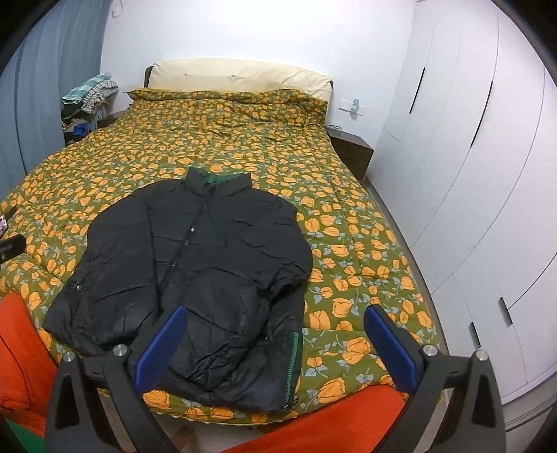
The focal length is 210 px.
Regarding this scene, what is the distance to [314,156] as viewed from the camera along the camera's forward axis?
3.419 feet

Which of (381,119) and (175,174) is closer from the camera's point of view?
(175,174)

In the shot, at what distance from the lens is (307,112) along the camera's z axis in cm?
145.3

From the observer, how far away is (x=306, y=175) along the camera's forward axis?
851 mm

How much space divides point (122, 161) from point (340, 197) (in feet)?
3.125

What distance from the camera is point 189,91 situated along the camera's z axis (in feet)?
4.237

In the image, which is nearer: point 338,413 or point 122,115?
point 338,413

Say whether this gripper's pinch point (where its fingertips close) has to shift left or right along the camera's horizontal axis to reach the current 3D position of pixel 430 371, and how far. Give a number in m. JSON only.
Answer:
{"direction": "right", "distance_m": 0.056}

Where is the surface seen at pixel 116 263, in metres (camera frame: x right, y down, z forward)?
(-0.323, 0.047, 0.350)

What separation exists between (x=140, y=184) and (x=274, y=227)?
0.524 meters

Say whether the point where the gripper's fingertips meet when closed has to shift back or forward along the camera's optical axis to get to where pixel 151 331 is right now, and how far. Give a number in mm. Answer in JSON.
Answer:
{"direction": "back", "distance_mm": 50}

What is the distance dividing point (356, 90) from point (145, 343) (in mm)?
2181

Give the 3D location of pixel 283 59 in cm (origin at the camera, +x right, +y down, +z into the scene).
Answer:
(7.2, -154.7, 134.0)

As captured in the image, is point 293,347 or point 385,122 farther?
point 385,122

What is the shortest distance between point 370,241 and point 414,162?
3.931 ft

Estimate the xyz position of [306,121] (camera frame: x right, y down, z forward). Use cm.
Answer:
(24.0, -91.1, 144.9)

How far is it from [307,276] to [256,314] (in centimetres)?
14.8

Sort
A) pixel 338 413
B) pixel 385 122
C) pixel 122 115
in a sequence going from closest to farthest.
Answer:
1. pixel 338 413
2. pixel 122 115
3. pixel 385 122

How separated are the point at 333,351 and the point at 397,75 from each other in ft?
7.538

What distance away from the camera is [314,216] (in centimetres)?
64.6

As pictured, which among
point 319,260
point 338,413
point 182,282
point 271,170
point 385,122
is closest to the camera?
point 338,413

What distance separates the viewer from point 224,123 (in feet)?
4.143

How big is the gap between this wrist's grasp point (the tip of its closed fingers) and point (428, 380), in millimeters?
97

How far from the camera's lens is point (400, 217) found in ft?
4.721

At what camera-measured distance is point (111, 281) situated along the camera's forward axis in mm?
312

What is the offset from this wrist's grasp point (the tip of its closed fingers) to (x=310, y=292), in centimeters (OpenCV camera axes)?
(7.5, 7.3, 31.4)

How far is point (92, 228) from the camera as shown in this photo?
15.32 inches
